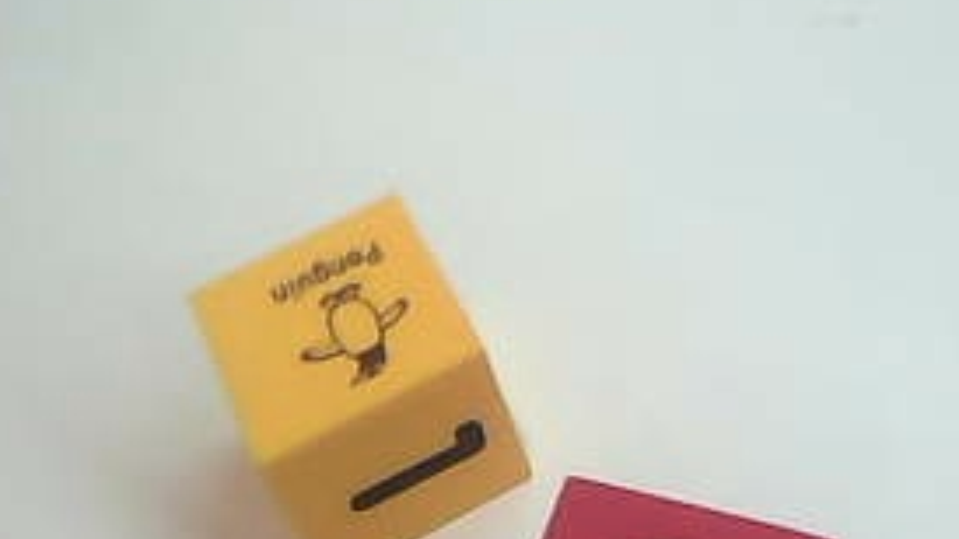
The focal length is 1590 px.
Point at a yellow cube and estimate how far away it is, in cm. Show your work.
Position in the image: (355, 372)
Opposite edges: (291, 247), (430, 526)
Size in the image = √((430 - 291)² + (526 - 247)²) = 312 px
Real size ≈ 6.7 cm
Depth = focal length · real size / size in the image = 1590 · 6.7 / 312 = 34.1 cm
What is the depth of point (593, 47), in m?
0.445
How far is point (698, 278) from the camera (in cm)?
38.0
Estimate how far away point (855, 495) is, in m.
0.333
